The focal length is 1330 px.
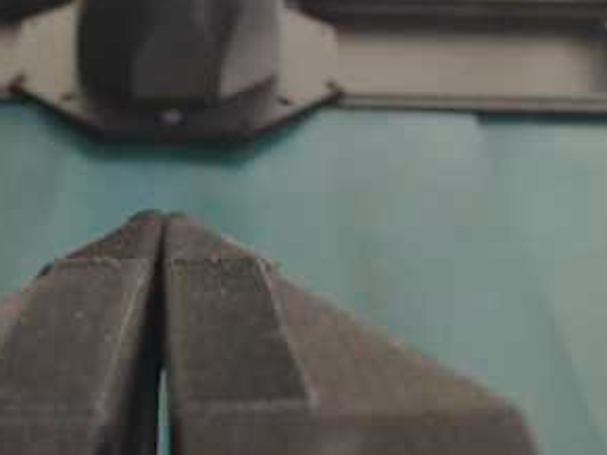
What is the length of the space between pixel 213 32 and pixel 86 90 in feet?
0.29

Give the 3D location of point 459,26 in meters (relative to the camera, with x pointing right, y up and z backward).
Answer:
(0.104, 0.135, -0.895)

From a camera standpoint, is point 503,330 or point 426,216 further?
point 426,216

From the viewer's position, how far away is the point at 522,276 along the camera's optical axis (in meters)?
0.65

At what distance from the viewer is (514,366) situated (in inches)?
23.27

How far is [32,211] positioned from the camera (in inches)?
26.41

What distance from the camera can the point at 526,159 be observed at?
2.455 feet

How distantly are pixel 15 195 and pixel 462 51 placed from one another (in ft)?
1.06

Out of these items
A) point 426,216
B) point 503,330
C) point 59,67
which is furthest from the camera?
point 59,67

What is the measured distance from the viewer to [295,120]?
29.77 inches

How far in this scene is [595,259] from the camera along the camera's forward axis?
66.8 cm

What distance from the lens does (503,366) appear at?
0.59 metres

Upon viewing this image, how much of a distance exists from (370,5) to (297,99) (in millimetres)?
174

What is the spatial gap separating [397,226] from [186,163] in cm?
12.3

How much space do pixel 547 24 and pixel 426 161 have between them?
218 millimetres

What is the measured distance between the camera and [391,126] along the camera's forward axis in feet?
2.52

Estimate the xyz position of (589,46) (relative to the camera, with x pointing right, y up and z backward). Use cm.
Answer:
(18.6, 11.8, -87.8)

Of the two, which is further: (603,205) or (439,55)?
(439,55)

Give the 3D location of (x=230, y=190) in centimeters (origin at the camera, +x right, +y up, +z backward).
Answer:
(-3.9, 1.9, -70.1)

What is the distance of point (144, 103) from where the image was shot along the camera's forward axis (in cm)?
73.1

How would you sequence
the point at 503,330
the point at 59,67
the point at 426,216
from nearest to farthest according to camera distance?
the point at 503,330, the point at 426,216, the point at 59,67

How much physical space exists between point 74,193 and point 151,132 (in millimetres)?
58

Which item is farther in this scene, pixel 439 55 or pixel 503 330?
pixel 439 55
